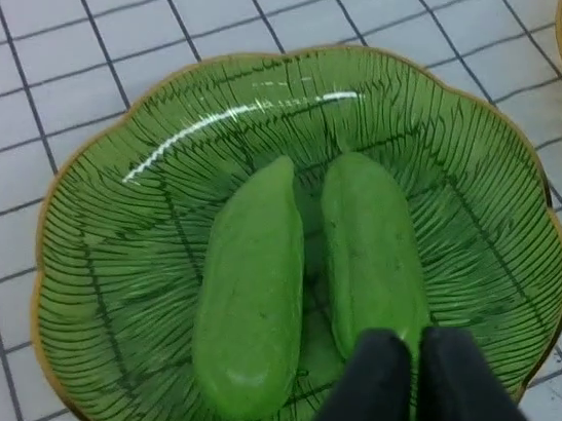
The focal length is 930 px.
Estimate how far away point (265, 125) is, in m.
0.49
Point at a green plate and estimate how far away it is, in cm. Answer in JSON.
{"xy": [313, 104], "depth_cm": 48.8}
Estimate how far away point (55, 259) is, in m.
0.43
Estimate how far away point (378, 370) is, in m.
0.10
